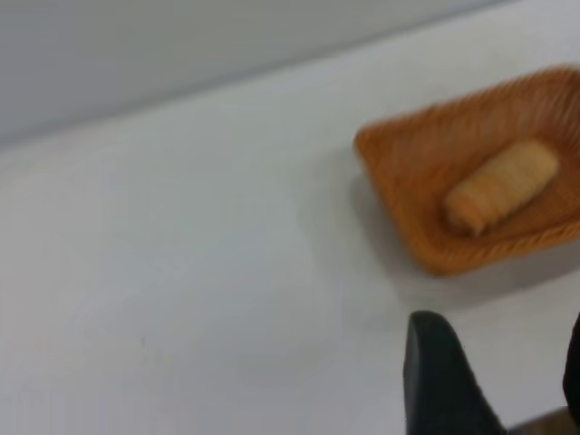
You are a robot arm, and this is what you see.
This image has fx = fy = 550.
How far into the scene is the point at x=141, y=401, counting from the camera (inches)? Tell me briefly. The range from the camera to the point at x=141, y=401 is 20.0 inches.
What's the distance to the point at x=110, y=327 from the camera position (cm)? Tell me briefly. The distance between the lens and the point at x=110, y=327 is 55.6 centimeters.
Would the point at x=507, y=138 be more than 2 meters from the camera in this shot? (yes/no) no
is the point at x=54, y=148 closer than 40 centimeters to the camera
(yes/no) no
